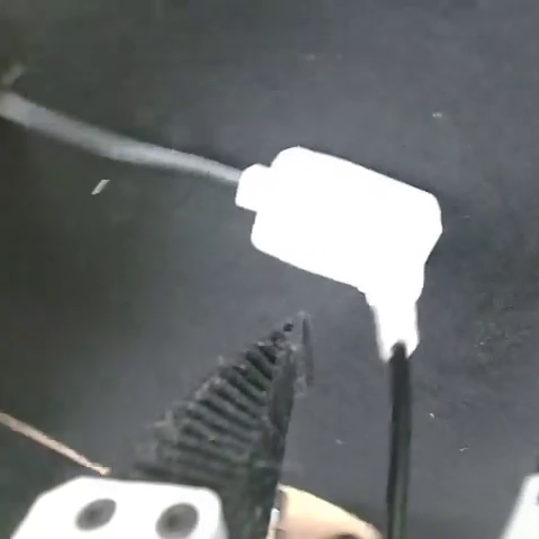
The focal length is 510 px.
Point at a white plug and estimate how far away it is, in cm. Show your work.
Pixel: (341, 225)
Edge pixels: (274, 160), (422, 290)
Size in pixels = √((422 − 274)² + (290 − 160)²) = 197 px
Real size ≈ 6.3 cm
Distance = focal length × real size ÷ size in pixels = 510 × 6.3 ÷ 197 = 16.3 cm
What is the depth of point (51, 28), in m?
0.141
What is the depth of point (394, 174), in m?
0.155
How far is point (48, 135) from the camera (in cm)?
15.6
